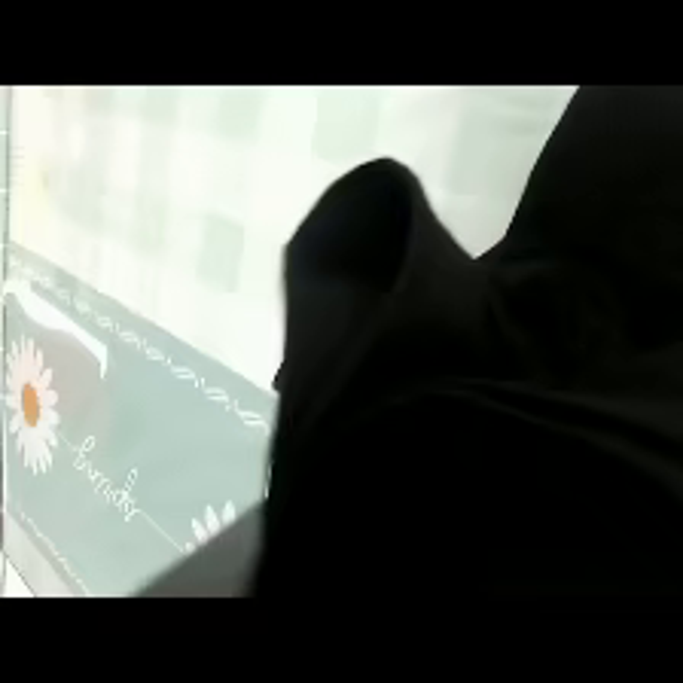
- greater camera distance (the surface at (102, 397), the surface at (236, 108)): surface at (102, 397)
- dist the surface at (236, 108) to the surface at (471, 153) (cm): 16.1
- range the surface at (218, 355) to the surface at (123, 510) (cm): 19.0
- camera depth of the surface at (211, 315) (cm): 41.9
